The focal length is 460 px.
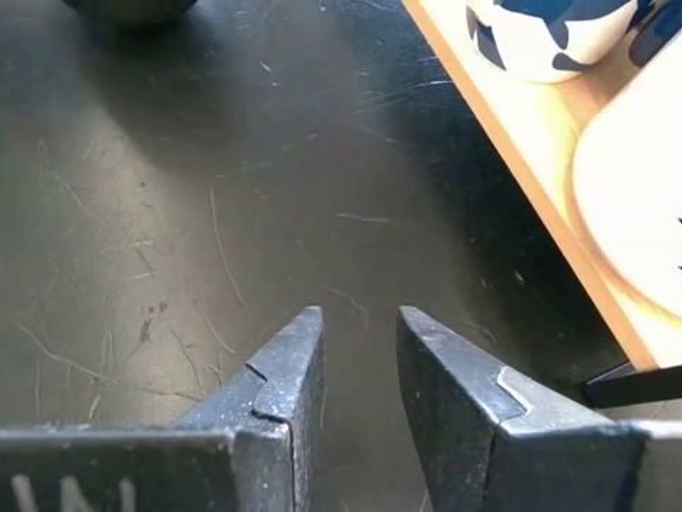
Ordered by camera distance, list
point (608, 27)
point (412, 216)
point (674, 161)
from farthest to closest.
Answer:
point (412, 216), point (608, 27), point (674, 161)

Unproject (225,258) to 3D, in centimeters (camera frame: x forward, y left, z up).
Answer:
(20.9, 5.3, -0.1)

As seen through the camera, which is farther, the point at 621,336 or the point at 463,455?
the point at 621,336

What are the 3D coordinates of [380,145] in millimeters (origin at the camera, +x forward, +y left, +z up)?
(243, -20, 57)

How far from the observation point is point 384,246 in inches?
8.63

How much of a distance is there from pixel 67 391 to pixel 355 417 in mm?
117

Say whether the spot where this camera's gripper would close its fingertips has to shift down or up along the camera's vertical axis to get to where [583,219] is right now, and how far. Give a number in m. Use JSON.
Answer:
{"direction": "up", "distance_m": 0.032}

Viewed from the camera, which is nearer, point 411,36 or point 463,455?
point 463,455

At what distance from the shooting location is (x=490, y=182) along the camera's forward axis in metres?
0.24

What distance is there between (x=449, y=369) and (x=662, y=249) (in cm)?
10.9

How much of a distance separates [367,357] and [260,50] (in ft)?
0.60

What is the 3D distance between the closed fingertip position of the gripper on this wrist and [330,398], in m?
0.09

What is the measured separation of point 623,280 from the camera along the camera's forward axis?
0.559 feet

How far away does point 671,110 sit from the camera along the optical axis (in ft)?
0.44

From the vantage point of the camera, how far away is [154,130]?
23.4cm

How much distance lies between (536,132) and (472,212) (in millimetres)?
50

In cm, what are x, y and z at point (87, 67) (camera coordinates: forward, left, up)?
(24.6, 13.9, 10.3)

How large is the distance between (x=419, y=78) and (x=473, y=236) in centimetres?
10.1

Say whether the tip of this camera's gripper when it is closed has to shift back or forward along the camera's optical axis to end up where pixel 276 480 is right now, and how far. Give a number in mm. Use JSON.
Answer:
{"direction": "back", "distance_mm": 61}

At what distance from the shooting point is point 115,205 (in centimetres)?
21.4

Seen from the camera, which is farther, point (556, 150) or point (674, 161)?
point (556, 150)

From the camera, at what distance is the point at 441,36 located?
0.701 ft

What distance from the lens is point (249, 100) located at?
0.811 feet

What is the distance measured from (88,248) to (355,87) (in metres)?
0.16

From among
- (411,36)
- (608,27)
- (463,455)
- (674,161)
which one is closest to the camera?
(463,455)

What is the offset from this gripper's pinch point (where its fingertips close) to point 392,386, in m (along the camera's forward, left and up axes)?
(0.085, -0.015, -0.036)

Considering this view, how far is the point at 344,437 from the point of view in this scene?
0.604 ft
